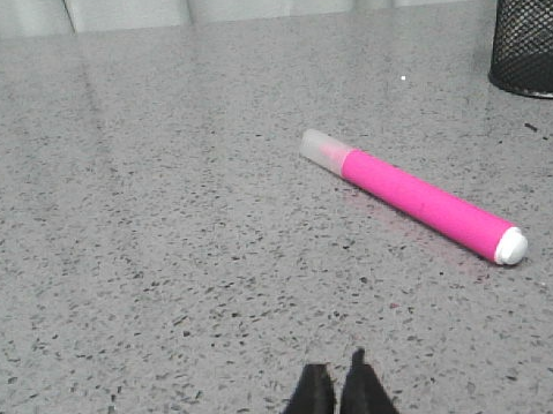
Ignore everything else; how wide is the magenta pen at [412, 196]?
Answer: About 1.6 cm, judging by the image.
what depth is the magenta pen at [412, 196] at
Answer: 24.0 cm, roughly.
